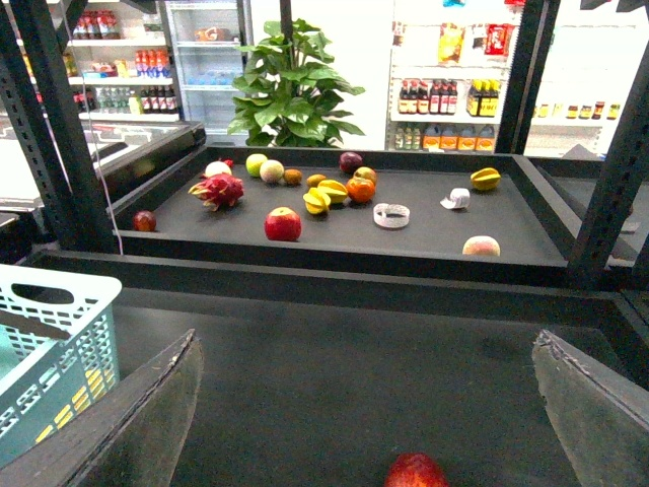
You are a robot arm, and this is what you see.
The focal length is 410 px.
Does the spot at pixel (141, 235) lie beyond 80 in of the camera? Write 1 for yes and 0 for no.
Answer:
0
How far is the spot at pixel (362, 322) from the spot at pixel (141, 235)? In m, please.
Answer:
0.543
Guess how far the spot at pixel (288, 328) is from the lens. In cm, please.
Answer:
74.4
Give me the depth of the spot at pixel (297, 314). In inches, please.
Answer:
30.6
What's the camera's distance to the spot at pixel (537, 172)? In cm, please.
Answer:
125.0
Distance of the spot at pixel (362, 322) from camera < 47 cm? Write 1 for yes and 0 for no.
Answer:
0
